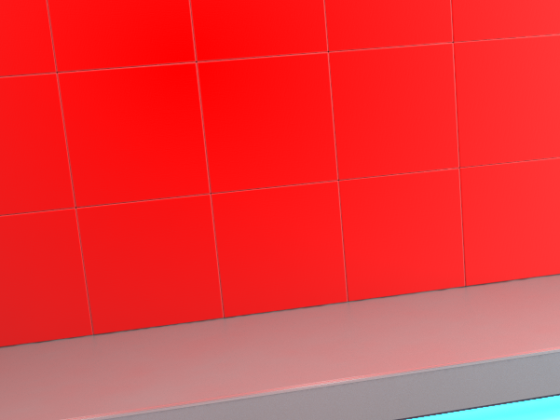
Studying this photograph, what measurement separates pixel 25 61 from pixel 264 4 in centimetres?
88

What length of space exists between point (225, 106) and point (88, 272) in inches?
32.1

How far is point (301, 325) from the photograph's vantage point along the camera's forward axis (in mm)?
3112

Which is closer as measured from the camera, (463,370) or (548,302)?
(463,370)

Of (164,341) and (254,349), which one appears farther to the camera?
(164,341)

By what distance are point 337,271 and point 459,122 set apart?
2.54 feet

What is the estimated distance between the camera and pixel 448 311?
3.10 m

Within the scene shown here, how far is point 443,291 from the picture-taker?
3347mm

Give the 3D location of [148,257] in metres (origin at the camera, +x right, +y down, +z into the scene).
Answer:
(-0.50, 0.18, 3.22)

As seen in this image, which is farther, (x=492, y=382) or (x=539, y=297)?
(x=539, y=297)

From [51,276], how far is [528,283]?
1888mm

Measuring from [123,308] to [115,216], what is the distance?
36cm

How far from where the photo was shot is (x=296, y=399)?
2.53 meters

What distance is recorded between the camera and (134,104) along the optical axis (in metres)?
3.11

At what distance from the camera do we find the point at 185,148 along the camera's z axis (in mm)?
3161

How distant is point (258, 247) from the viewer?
128 inches

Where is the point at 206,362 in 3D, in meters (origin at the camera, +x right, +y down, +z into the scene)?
(-0.25, 0.52, 2.83)

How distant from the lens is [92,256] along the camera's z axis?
3.19m

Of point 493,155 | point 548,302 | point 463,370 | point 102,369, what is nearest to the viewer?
point 463,370

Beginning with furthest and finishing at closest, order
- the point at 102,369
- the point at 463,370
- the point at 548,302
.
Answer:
1. the point at 548,302
2. the point at 102,369
3. the point at 463,370

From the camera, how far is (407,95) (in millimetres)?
3219

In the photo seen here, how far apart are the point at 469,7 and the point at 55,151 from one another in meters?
1.67

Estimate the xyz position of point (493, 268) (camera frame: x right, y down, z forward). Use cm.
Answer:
(89, 25, 339)
